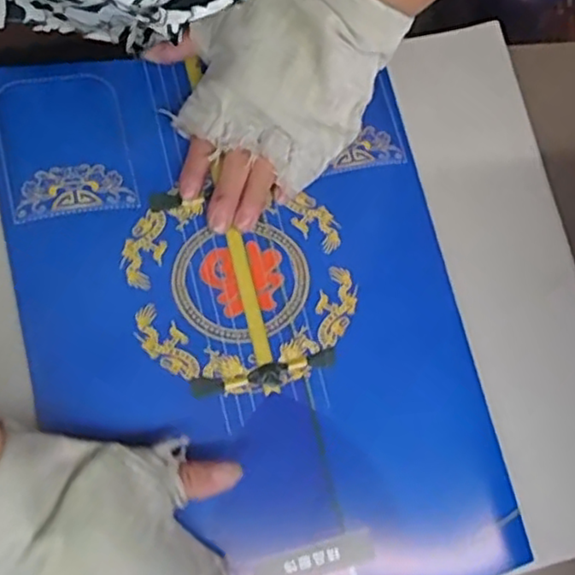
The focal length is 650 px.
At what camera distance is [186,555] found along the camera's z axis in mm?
353

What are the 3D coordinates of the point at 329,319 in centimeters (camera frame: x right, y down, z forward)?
(2.8, 2.1, 43.1)

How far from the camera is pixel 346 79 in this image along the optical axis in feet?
1.426

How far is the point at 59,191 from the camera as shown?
41.3 cm

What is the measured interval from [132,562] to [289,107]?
287mm

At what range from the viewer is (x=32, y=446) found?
12.57 inches

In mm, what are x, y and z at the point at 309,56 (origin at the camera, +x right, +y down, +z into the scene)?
(14, -149, 429)

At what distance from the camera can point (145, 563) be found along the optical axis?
0.329m

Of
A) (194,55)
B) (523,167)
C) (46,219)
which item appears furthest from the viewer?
(523,167)

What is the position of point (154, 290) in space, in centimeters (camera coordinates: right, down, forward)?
(-8.5, 0.2, 41.4)

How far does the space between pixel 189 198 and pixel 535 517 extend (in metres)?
0.330

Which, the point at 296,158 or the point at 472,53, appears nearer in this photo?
the point at 296,158

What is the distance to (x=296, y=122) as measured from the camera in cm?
42.4

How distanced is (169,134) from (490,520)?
33.3cm

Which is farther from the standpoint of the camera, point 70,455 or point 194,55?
point 194,55

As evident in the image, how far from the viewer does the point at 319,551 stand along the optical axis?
0.395 m

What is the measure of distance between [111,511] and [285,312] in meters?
0.166

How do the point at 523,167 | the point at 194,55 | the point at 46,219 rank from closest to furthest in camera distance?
the point at 46,219
the point at 194,55
the point at 523,167

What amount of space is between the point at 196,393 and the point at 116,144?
6.77 inches

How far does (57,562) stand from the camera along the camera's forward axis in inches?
12.08

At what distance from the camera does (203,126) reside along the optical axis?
16.73 inches

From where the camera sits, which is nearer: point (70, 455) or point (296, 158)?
point (70, 455)

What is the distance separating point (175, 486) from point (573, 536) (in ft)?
0.927
